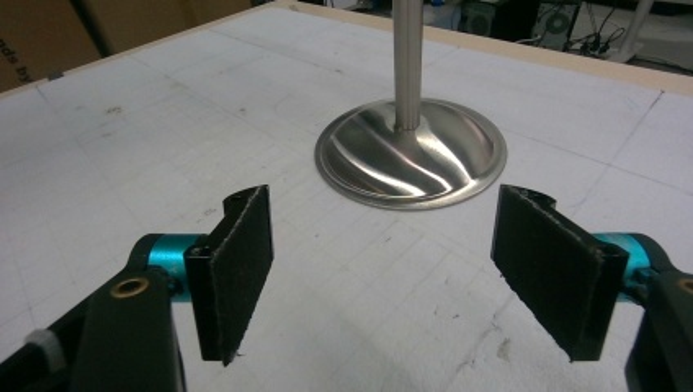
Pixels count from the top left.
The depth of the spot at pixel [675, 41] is 167.6 centimetres.
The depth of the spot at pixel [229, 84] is 41.2 centimetres.
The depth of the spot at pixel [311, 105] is 35.1 centimetres.
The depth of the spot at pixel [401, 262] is 19.9 centimetres.
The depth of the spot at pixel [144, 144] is 33.2 centimetres.
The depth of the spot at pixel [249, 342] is 17.5 centimetres.
